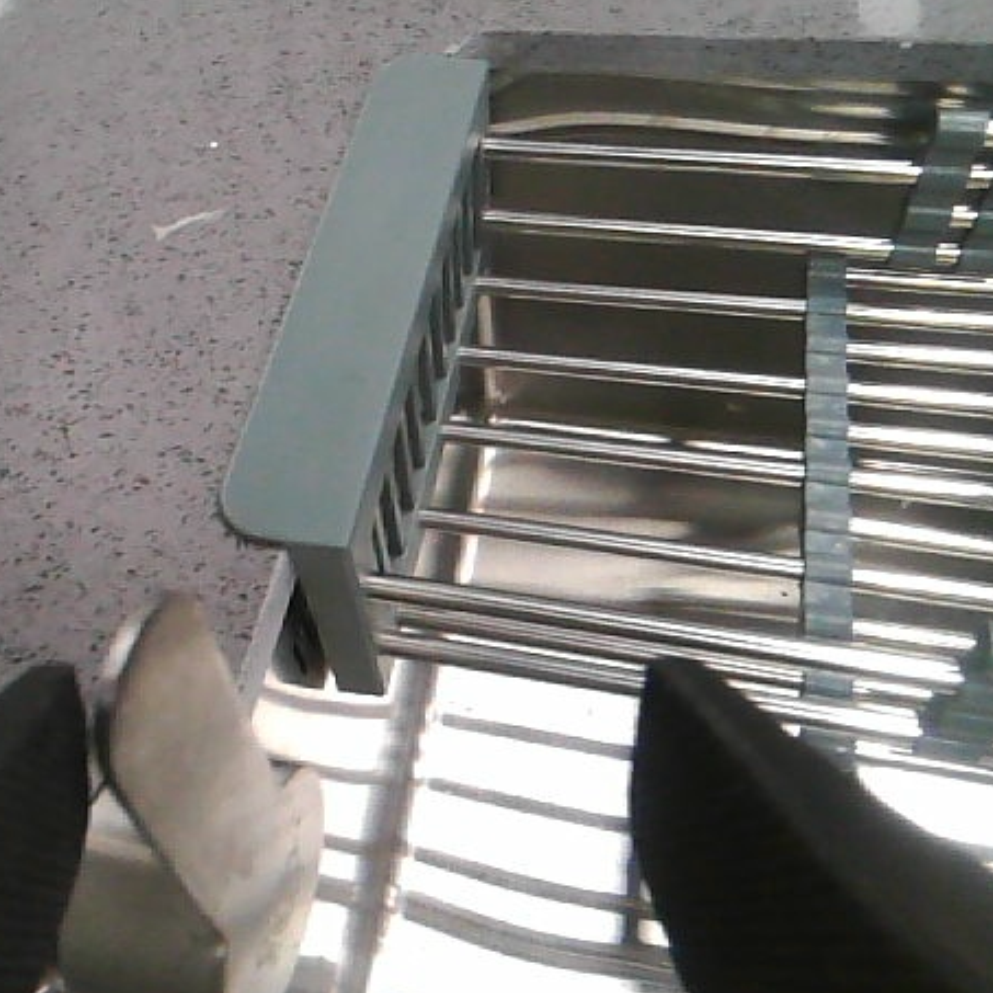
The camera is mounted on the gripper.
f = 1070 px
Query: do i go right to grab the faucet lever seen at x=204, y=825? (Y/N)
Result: N
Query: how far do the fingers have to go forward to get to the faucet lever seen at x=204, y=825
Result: 6 mm
